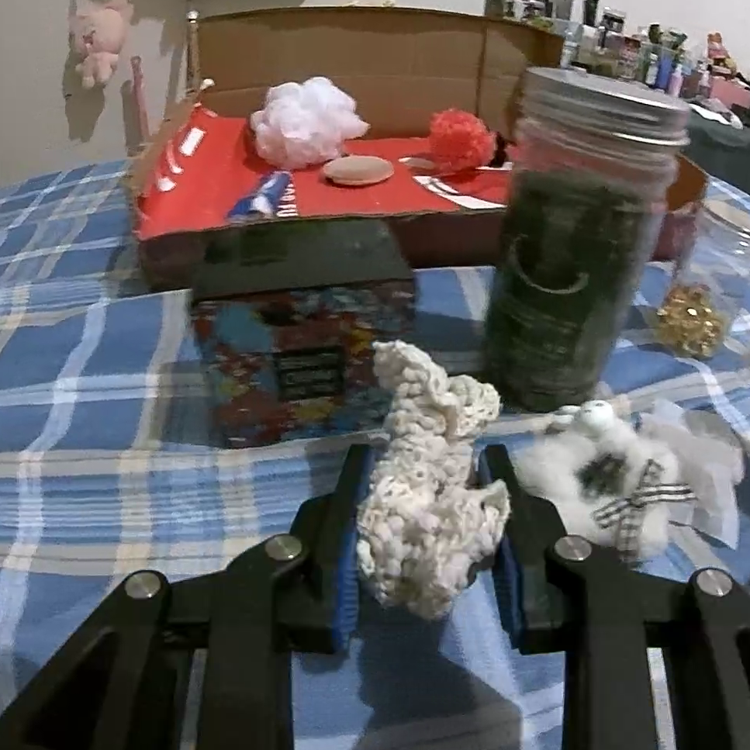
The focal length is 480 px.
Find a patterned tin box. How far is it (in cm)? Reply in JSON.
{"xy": [293, 302], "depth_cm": 13.0}
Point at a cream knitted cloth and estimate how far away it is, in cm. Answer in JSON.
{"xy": [426, 527], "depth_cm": 8.9}
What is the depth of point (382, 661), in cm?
10.7
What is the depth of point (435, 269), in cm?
25.1
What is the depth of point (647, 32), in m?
1.25
